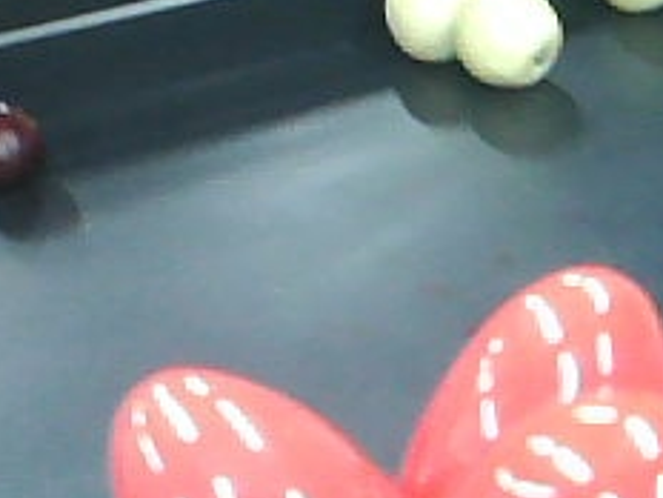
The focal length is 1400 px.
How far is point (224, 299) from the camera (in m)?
0.915
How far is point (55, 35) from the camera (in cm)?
114.5
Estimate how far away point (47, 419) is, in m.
0.823
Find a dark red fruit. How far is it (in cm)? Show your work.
Position in the image: (1, 135)
Edges: (1, 101), (1, 184)
Apparent span = 184 - 101 = 83 px
Actual span ≈ 6.3 cm
Depth = focal length * actual span / apparent span = 1400 * 6.3 / 83 = 106.3 cm
